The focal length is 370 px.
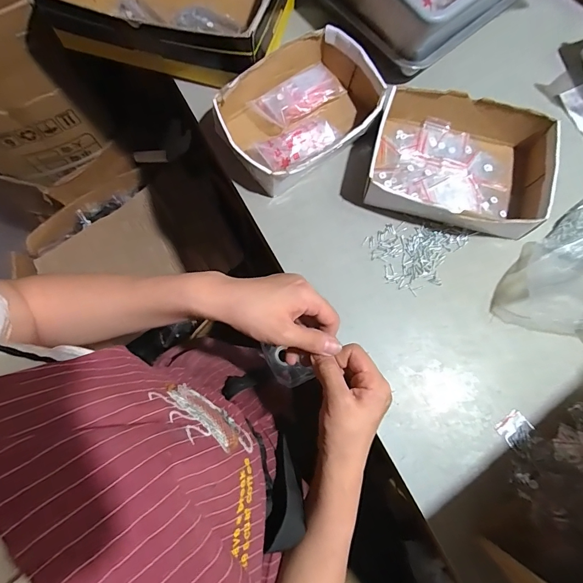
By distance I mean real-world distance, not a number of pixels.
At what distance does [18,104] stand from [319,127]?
63.8cm

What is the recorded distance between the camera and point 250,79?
1.841ft

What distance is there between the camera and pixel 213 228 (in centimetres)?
106.0

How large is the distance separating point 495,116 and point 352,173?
22.1cm

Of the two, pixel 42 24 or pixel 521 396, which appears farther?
pixel 42 24

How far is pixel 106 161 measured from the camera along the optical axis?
3.201ft

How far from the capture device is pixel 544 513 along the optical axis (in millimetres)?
445

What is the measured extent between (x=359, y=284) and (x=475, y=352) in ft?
0.60

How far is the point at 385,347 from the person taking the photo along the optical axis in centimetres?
51.5

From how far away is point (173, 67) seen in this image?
59.2 cm

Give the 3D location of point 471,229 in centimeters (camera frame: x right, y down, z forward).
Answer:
(26.4, -9.0, 54.6)

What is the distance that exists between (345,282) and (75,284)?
337 millimetres

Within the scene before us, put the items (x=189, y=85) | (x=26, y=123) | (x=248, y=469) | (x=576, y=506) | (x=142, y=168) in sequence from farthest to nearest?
(x=142, y=168) → (x=26, y=123) → (x=189, y=85) → (x=576, y=506) → (x=248, y=469)

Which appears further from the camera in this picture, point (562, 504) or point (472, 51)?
point (472, 51)

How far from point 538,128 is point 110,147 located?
0.93 metres

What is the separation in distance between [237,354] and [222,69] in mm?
448

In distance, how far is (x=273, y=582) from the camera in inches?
13.76

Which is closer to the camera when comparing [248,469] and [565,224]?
[248,469]

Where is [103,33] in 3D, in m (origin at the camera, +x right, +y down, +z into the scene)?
(-0.279, -0.383, 0.555)

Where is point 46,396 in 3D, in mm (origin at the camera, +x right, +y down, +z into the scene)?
(-144, 62, 219)

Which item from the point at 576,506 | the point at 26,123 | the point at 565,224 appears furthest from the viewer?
the point at 26,123

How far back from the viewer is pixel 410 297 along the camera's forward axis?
52.9cm

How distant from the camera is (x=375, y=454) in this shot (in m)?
1.13
